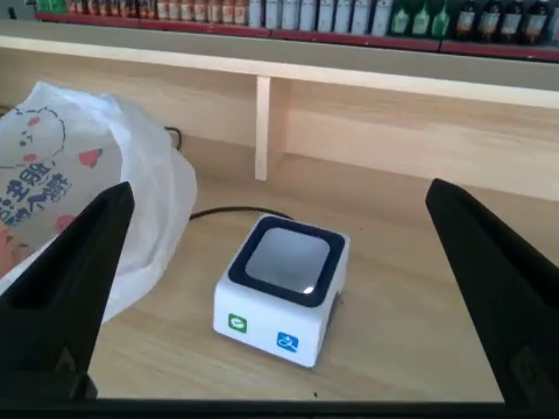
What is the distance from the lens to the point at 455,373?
1.063ft

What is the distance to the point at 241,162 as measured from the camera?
62.0 centimetres

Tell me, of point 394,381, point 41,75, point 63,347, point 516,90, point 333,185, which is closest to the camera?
point 63,347

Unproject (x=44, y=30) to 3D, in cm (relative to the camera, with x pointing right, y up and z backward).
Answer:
(-40.9, 31.2, -63.3)

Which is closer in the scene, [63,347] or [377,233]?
[63,347]

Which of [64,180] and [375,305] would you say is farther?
[64,180]

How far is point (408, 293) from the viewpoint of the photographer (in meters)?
0.394

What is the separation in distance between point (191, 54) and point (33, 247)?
12.53 inches

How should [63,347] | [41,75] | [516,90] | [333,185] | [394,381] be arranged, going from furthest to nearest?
[41,75]
[333,185]
[516,90]
[394,381]
[63,347]

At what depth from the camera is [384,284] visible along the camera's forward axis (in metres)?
0.404

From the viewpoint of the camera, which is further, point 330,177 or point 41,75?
point 41,75

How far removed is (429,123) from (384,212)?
14.5 cm

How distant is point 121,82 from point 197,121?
0.160 meters

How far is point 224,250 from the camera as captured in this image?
43.6 cm

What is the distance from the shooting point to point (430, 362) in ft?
1.085

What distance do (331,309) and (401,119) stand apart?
1.098ft

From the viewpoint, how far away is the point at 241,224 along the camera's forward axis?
18.99 inches

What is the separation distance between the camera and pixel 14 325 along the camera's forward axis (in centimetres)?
6.6

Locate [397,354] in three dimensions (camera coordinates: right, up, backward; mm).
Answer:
(102, -126, -336)

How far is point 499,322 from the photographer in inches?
3.51

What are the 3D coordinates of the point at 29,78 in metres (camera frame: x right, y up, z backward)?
(-0.509, 0.268, -0.740)

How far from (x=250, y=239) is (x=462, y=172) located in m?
0.370

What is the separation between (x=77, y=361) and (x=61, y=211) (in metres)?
0.446
